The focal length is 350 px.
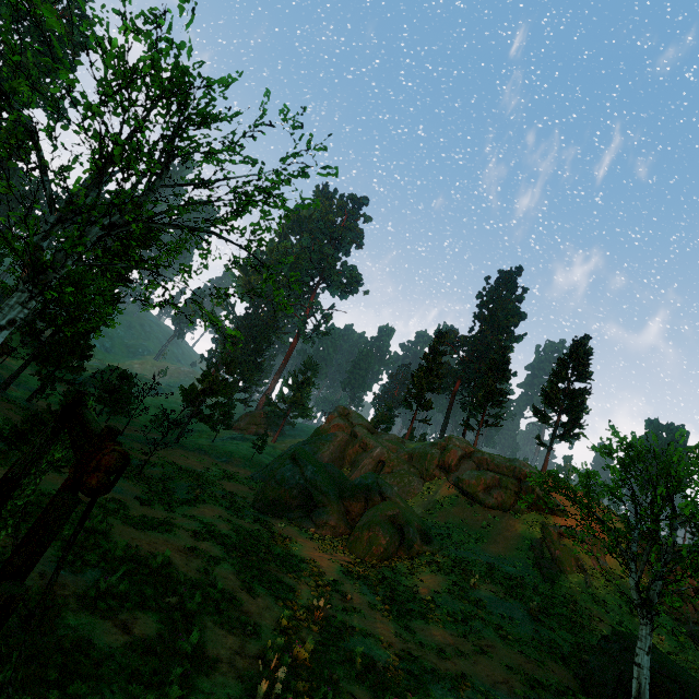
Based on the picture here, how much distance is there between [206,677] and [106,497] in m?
14.0

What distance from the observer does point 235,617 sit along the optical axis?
9719mm

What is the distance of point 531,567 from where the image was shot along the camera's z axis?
2336cm

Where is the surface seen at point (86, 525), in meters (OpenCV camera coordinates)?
(-8.22, 5.52, 10.94)

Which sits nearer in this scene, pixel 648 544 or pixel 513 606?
pixel 648 544

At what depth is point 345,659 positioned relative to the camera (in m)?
10.0

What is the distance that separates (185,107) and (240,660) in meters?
16.5

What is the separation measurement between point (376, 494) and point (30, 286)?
76.6ft

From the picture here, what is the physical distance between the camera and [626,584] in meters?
22.8

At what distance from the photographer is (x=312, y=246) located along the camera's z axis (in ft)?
252

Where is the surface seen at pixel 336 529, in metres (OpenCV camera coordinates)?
(-0.87, 12.38, 24.08)

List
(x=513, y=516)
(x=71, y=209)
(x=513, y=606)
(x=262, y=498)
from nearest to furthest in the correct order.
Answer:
(x=71, y=209), (x=513, y=606), (x=262, y=498), (x=513, y=516)

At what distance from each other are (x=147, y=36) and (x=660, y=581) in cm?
2245

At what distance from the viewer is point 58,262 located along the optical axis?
35.8ft

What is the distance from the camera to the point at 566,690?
12.3m

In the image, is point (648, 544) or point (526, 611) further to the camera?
point (526, 611)

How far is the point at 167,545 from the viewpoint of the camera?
12539 millimetres

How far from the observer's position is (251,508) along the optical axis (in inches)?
974

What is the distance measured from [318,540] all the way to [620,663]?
15.4 meters

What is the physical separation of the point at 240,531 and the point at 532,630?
47.8ft

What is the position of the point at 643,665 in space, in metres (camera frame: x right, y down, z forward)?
(9.19, 9.87, 10.91)

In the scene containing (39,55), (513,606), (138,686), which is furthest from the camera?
(39,55)

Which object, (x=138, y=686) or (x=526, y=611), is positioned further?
(x=526, y=611)
